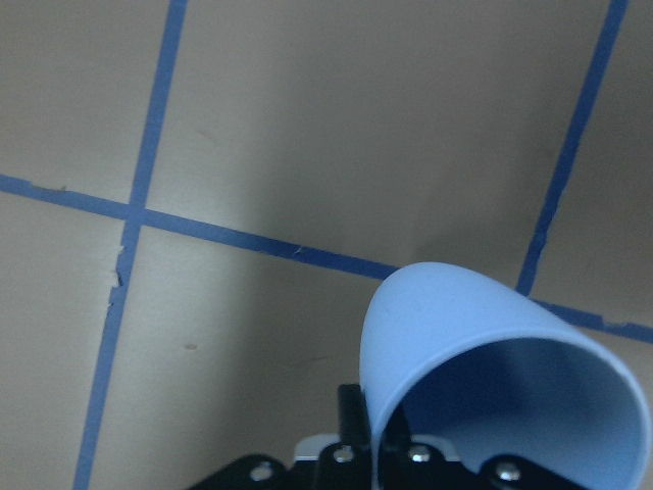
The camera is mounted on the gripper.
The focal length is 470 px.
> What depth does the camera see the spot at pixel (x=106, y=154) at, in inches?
10.7
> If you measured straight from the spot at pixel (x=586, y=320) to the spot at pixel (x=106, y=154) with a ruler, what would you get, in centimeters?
30.9
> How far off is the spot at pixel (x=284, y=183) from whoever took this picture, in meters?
0.279
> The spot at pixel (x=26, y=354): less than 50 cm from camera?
Yes
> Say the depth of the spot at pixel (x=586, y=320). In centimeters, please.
29.9
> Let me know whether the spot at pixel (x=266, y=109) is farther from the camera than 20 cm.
Yes
